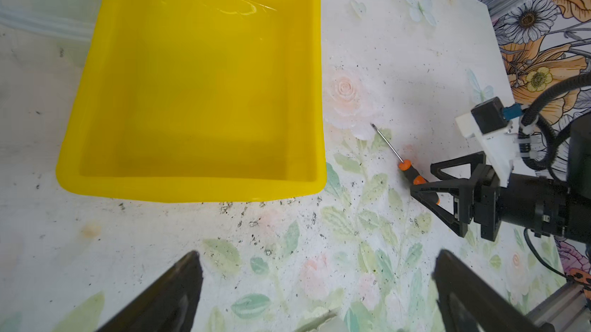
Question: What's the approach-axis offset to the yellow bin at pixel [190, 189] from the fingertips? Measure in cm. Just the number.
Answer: 7.2

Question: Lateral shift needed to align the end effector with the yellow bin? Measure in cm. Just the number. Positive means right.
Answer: -8.9

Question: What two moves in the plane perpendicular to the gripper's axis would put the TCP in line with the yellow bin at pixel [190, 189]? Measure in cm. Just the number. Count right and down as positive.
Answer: [-8.9, 2.1]

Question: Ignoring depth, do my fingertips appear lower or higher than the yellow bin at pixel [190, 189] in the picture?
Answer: lower

